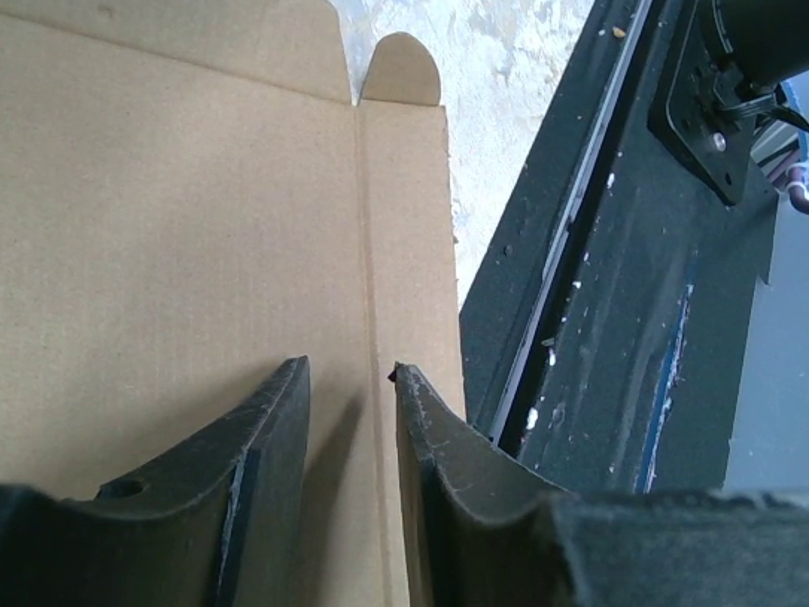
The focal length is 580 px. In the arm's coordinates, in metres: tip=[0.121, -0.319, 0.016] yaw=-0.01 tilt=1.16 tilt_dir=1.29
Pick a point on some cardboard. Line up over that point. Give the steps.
Cardboard: pixel (154, 206)
Where the gripper would land: (328, 378)
Error right in the image ≈ -0.050 m
Error up in the image ≈ 0.039 m
Image right, in the arm's axes = (cos(yaw), sin(yaw)) = (cos(-0.01), sin(-0.01)) = (1.000, -0.010)
Image up, in the arm's axes = (-sin(yaw), cos(yaw)) = (0.010, 1.000)
Move = error right × image right + error up × image up = -0.050 × (1.000, -0.010) + 0.039 × (0.010, 1.000) = (-0.050, 0.040) m
New position = tip + move = (0.121, -0.319) + (-0.050, 0.040) = (0.071, -0.279) m
Distance to move = √((-0.050)² + 0.040²) = 0.064 m
Already lined up (within 0.02 m)? 0.064 ≥ 0.02, so no
